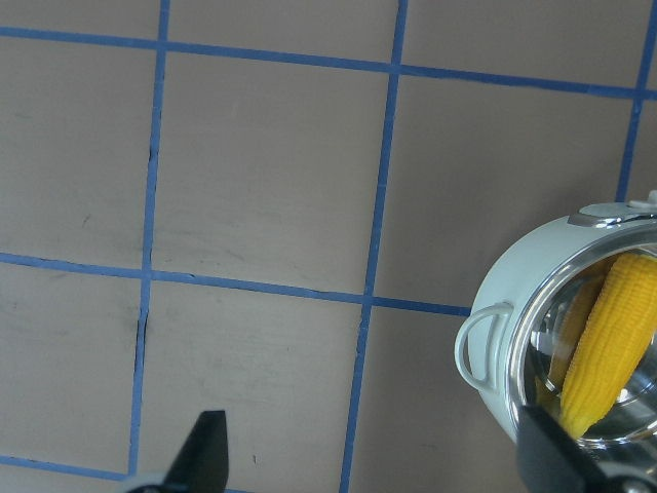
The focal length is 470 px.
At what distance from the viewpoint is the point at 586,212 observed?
1.311 ft

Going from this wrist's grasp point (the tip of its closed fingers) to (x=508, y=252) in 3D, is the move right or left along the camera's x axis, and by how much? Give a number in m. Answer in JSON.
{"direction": "right", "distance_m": 0.154}

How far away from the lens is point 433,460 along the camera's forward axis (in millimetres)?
518

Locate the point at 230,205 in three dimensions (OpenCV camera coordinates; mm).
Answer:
(-108, -42, 499)

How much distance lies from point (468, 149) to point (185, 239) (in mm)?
309

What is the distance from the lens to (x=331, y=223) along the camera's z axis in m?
0.496

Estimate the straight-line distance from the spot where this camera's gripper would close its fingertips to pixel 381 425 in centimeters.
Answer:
38.4

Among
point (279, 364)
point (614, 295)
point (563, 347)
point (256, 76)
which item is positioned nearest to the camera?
point (614, 295)

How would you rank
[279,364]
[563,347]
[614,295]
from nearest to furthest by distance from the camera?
[614,295] < [563,347] < [279,364]

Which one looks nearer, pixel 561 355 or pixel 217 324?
pixel 561 355

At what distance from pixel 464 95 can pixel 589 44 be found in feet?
0.425

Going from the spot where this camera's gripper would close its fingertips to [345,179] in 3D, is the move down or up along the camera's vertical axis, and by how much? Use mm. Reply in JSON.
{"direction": "up", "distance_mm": 127}

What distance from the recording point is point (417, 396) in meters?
0.511

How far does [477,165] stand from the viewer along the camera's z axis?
48.2 cm

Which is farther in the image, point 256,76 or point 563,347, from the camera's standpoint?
point 256,76

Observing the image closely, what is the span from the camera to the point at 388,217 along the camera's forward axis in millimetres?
492

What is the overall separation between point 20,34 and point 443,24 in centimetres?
43.6

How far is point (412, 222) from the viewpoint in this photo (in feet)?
1.612

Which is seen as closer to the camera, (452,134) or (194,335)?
(452,134)

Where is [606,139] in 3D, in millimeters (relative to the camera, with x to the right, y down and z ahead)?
(273, -106, 473)

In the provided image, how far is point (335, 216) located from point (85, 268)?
10.91 inches

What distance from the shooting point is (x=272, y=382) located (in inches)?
20.38

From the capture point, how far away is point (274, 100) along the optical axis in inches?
19.09

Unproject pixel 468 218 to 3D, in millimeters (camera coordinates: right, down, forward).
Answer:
(139, -28, 488)

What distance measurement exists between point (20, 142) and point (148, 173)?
143 millimetres

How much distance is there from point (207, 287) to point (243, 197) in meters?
0.104

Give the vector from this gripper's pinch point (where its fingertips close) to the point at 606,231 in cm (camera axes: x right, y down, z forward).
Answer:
(19.4, -6.9, 19.7)
